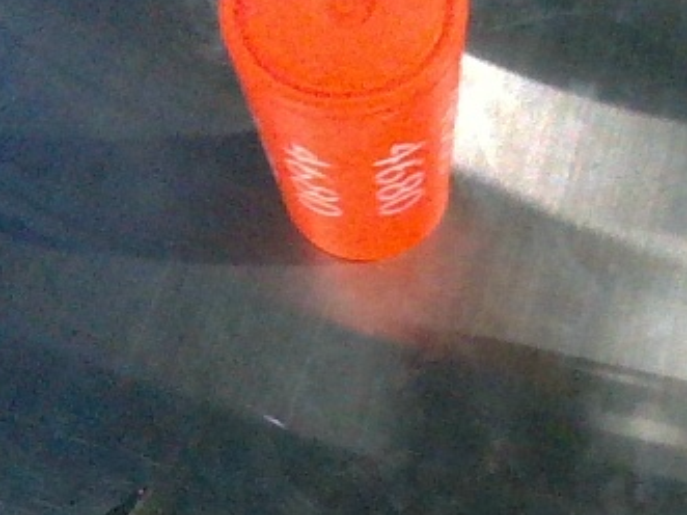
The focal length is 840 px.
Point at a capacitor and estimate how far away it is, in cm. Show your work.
Location: (343, 75)
Opposite edges: (253, 117), (466, 36)
Span in pixels = sqrt((466 - 253)^2 + (117 - 36)^2) = 228 px
Physical span: about 4.8 cm
Distance = focal length * physical span / span in pixels = 840 * 4.8 / 228 = 17.7 cm
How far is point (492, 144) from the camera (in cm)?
25.1
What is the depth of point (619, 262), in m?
0.241
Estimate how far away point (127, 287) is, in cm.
23.2
